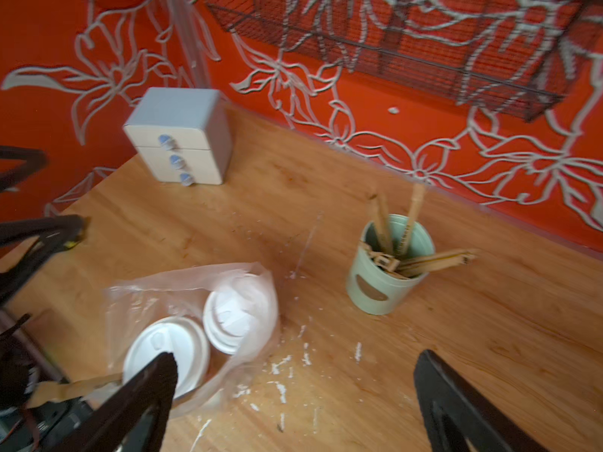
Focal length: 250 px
- Depth of pixel (262, 36) from the viewer (millimeters)?
= 617
- Depth of pixel (572, 125) from the viewer (millimeters)?
= 447
- Depth of pixel (554, 237) from the viewer (millimeters)?
= 572
- Depth of pixel (44, 23) from the viewer (millimeters)?
= 485
- Depth of pixel (374, 434) from the viewer (millimeters)?
= 390
- Depth of pixel (251, 82) from the viewer (millimeters)?
= 761
- Estimate the distance between the camera and pixel (326, 319). Report lengths in millimeters.
= 477
- Estimate the distance that separates pixel (374, 434) and pixel (44, 23). Report lengths in millimeters.
= 921
